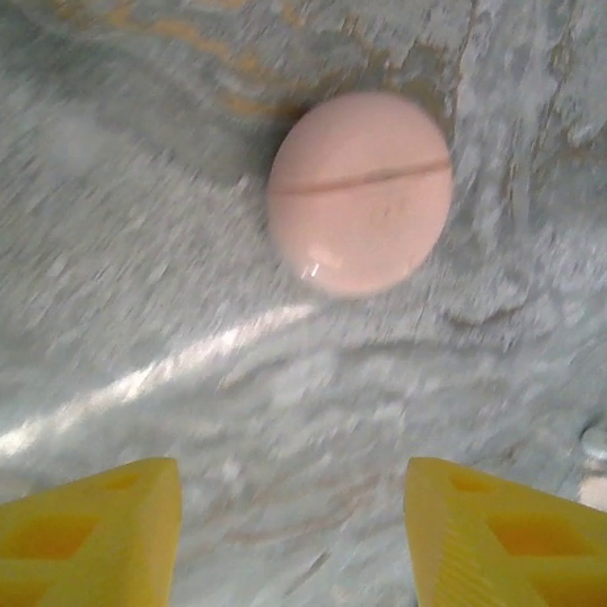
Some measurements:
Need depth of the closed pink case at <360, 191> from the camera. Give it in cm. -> 11.7 cm, roughly.
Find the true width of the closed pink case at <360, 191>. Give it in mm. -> Just about 47 mm.
